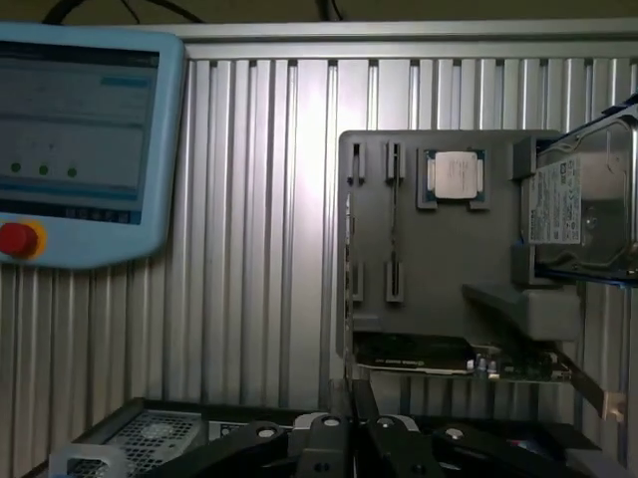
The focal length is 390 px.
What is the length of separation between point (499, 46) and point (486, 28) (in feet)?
0.07

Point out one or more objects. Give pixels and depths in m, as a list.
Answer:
- silver hard drive (584, 199): 0.260 m
- blue teach pendant (80, 148): 0.367 m
- processor chip (457, 176): 0.353 m
- tray (438, 289): 0.367 m

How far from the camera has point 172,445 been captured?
1.080ft

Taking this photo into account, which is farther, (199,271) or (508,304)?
(199,271)

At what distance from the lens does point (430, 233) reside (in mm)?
368

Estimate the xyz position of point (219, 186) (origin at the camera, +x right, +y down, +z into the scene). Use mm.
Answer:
(-97, -56, 388)

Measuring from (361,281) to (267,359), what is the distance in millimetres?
122

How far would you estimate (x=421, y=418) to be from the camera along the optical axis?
14.46 inches

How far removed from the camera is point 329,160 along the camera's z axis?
383 millimetres

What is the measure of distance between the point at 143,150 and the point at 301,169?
5.84 inches

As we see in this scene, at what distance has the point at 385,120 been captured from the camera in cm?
37.9

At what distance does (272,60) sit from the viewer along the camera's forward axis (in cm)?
39.0

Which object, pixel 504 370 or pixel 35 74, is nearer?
pixel 504 370

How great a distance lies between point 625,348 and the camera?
0.36m

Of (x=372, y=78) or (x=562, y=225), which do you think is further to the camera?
(x=372, y=78)

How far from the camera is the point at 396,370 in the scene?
0.981ft

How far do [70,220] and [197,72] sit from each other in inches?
7.43

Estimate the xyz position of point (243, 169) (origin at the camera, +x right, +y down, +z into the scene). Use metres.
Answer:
(-0.073, -0.073, 0.387)
